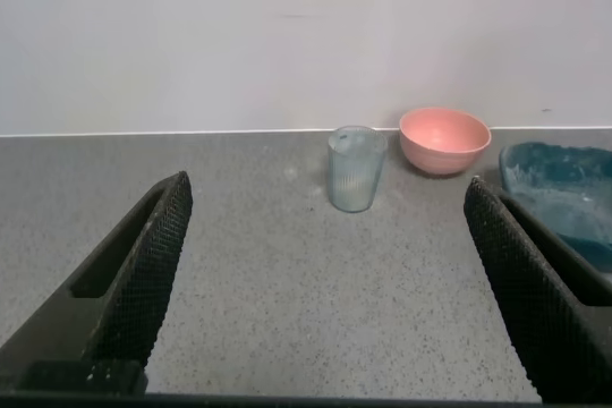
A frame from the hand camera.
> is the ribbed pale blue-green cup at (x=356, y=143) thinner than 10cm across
yes
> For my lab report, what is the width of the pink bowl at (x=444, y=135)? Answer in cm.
14.1cm
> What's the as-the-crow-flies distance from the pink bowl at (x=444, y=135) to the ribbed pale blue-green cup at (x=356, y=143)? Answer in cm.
21.0cm
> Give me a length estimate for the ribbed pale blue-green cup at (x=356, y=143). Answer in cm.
12.8cm
